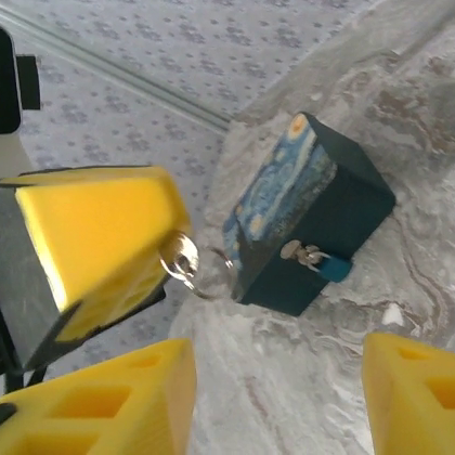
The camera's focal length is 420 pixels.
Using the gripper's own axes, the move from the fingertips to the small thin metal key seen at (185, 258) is 2.6 centimeters to the left, 0.4 centimeters up and 3.1 centimeters forward.
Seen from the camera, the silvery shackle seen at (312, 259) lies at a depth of 38.5 centimeters.
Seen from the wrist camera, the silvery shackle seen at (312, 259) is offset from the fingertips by 3.3 centimeters to the right.
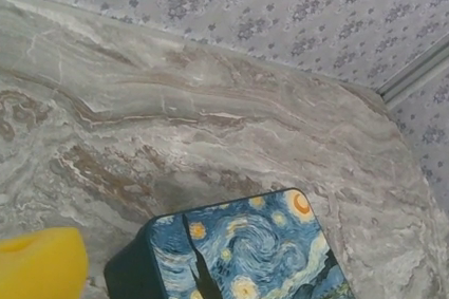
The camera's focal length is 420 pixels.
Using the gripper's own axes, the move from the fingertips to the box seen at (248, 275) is 2.6 centimeters to the left, 18.6 centimeters down and 15.0 centimeters forward.
